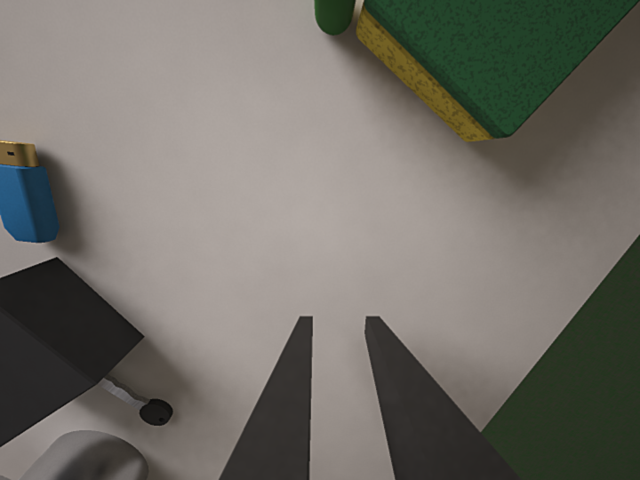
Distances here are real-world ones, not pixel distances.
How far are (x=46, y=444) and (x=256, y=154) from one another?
0.813 ft

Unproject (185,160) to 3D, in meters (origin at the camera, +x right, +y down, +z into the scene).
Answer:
(-0.060, -0.035, 0.109)

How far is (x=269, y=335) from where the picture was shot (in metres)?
0.138

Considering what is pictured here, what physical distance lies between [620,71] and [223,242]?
0.181 m

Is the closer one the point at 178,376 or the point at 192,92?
the point at 192,92

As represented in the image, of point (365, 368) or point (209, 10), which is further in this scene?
point (365, 368)

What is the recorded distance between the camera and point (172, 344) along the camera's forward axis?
0.461 feet

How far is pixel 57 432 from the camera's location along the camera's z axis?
16.5cm

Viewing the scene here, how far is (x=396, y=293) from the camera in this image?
0.129 metres

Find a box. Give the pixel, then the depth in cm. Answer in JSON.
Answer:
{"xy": [53, 343], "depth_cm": 10.4}

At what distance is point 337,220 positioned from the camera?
0.116 m

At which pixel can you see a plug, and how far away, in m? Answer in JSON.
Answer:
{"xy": [26, 195], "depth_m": 0.104}

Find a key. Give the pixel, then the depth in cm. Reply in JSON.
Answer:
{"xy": [145, 405], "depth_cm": 15.1}

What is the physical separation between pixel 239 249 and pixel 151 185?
0.159 feet

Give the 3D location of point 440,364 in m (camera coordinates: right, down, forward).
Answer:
(0.070, 0.073, 0.143)

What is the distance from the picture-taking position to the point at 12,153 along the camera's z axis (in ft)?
0.327

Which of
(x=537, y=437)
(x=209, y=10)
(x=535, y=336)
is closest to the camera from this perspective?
(x=209, y=10)

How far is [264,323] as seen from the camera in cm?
13.5

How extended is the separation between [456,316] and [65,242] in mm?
205

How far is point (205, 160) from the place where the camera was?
0.109 metres
